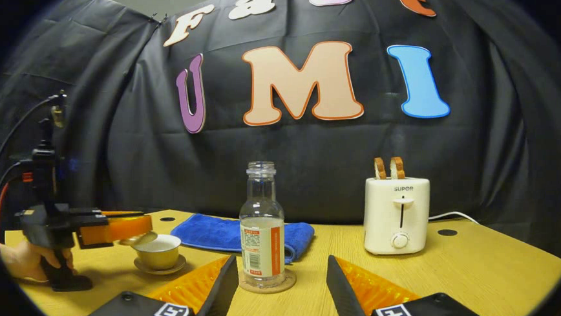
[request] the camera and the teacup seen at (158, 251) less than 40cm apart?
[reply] Yep
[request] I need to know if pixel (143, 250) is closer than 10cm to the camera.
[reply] Nope
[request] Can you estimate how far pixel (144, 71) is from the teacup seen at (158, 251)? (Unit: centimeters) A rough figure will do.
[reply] Around 107cm.
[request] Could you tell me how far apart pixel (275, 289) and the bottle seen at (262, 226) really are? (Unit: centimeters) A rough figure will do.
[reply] approx 11cm
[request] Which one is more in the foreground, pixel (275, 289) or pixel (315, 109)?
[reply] Pixel (275, 289) is nearer the lens.
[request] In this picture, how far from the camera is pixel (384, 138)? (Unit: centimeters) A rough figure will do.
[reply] Estimated at 52cm.
